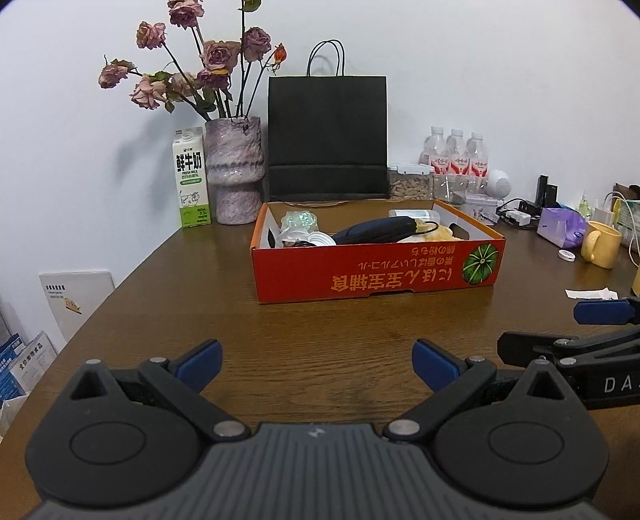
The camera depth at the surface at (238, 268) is 452 mm.
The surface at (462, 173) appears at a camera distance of 683 mm.
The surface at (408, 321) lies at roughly 316 mm from the camera.
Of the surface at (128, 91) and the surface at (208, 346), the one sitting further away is the surface at (128, 91).
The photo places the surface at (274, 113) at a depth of 569 mm.
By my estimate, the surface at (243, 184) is 629 mm from the camera.
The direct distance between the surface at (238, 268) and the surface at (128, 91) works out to 655 mm.
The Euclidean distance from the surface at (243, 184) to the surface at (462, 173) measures 546 mm.
